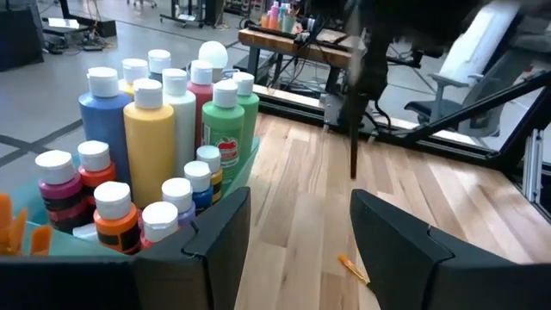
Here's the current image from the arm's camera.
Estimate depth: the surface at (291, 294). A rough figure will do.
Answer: Roughly 29 cm.
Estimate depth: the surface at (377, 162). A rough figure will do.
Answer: Roughly 57 cm.
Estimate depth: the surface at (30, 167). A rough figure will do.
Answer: Roughly 159 cm.
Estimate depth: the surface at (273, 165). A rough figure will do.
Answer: Roughly 49 cm.
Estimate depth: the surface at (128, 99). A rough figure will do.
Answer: Roughly 30 cm.
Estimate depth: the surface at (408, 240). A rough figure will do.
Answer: Roughly 7 cm.
